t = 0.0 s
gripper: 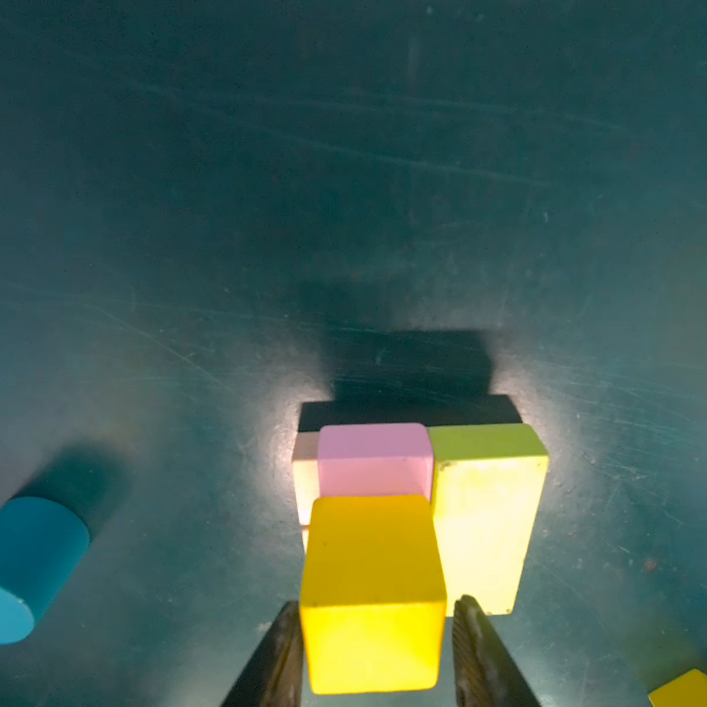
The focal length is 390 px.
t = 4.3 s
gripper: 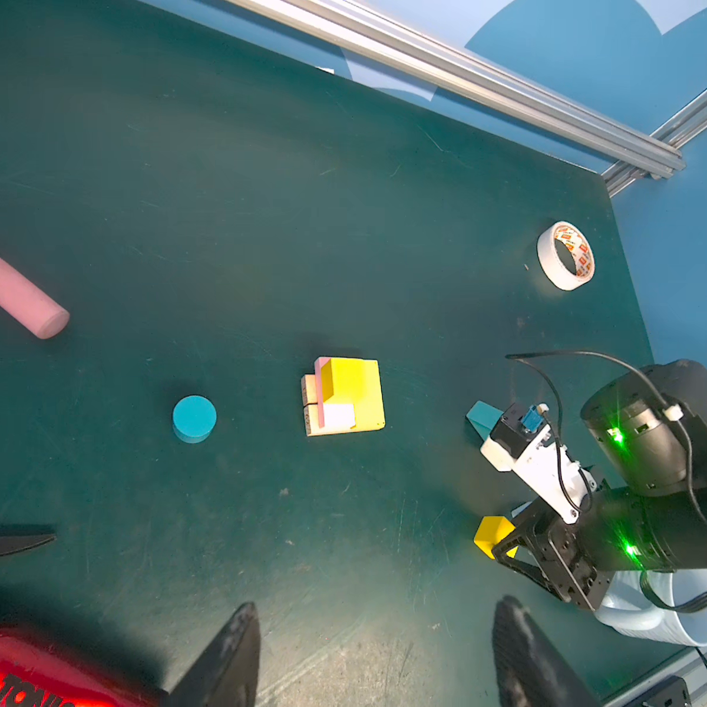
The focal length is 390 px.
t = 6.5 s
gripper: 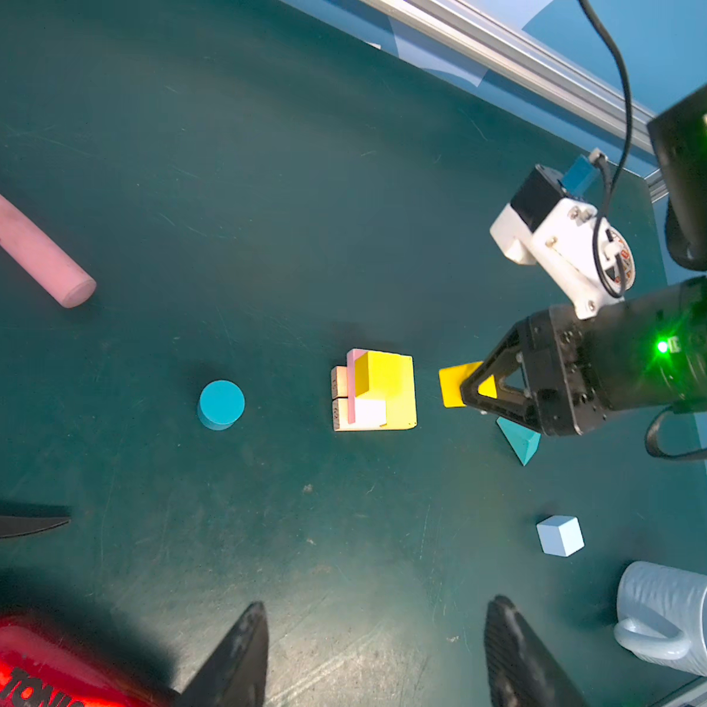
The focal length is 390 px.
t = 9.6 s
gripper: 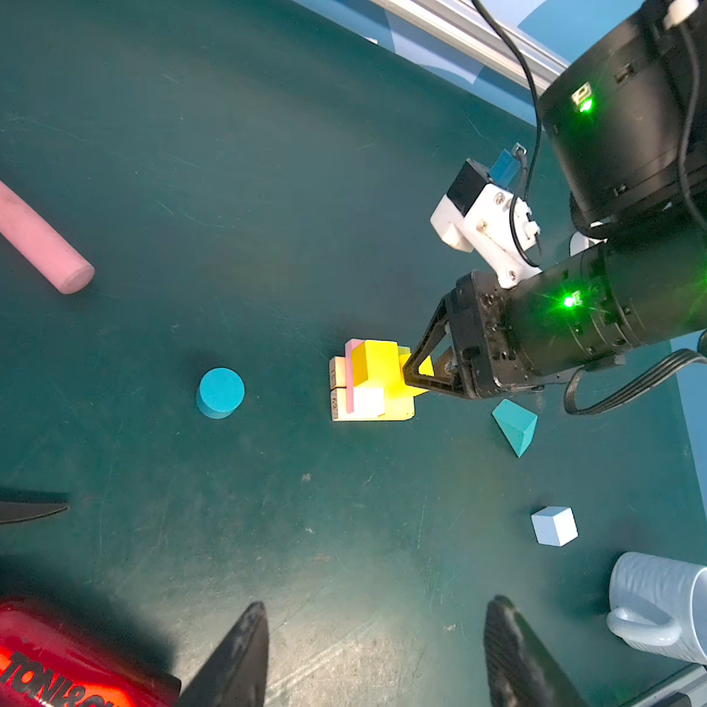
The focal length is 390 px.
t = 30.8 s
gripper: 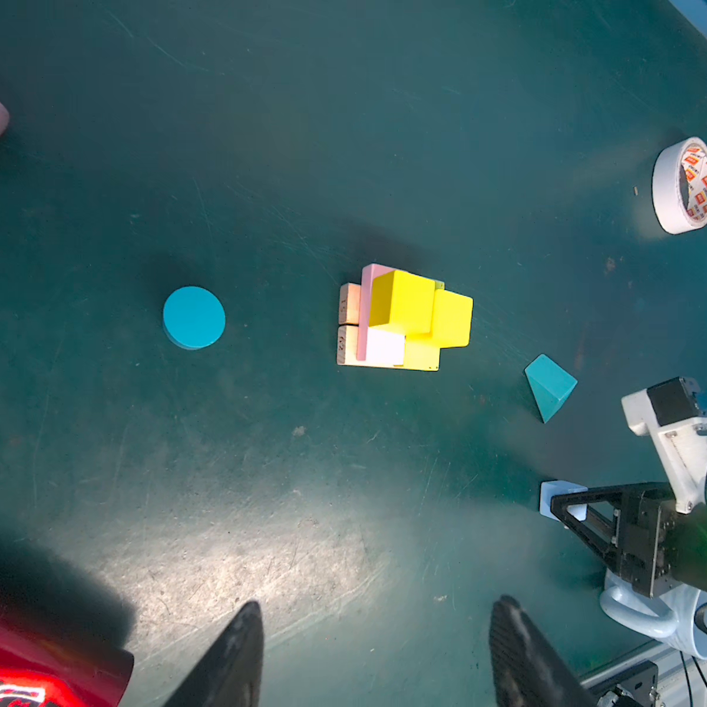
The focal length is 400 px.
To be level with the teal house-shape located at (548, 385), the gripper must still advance 10.3 inches.
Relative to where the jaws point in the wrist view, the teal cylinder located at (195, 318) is 1.1 inches up.
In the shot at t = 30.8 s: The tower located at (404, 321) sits 6.7 inches from the gripper's fingertips.
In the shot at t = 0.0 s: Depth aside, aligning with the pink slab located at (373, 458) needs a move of 0.0 inches to the right and 1.1 inches up.
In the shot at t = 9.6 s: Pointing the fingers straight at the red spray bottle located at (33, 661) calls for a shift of 6.8 inches to the left and 4.6 inches down.
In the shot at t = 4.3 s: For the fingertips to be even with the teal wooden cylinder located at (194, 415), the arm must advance 7.8 inches.
